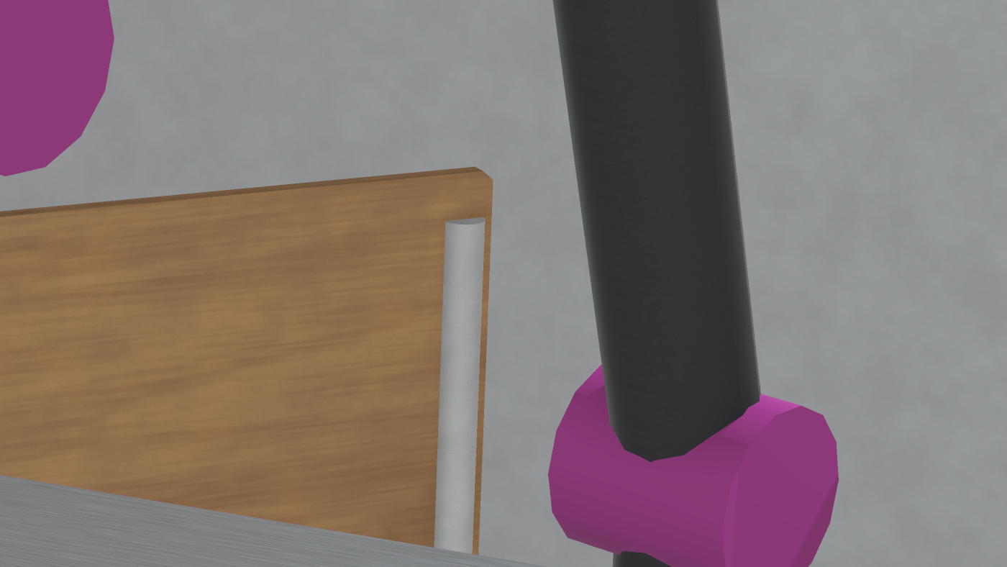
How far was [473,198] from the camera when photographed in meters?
2.300

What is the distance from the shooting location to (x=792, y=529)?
106.2 centimetres

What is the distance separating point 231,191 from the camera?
2.232m

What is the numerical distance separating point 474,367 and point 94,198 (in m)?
1.508

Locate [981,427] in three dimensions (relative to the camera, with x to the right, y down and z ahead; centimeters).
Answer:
(48.0, 14.4, 351.5)

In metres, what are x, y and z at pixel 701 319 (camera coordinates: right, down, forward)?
(0.058, 0.010, 1.022)

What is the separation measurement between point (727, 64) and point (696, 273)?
2497mm

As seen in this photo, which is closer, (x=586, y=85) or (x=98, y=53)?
(x=98, y=53)

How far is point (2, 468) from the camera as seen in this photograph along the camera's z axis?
2.201 metres

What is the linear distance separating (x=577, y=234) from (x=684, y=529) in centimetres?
255.8

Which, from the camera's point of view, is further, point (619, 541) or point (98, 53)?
point (619, 541)

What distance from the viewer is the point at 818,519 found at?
107.3cm

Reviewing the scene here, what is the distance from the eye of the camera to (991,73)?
11.199ft

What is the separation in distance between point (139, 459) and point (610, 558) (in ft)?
4.897

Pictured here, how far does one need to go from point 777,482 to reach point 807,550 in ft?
0.108

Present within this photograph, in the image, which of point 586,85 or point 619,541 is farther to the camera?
point 619,541

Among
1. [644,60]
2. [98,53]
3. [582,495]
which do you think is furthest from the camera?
[582,495]

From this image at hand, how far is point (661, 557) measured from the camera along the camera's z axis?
1058mm

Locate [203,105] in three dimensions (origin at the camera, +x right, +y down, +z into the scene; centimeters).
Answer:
(-31.7, -18.8, 369.2)

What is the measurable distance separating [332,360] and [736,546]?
1.260m

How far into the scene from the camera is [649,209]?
39.49 inches

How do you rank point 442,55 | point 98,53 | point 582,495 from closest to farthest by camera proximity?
point 98,53 → point 582,495 → point 442,55

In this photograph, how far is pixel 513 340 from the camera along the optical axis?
365.2 centimetres
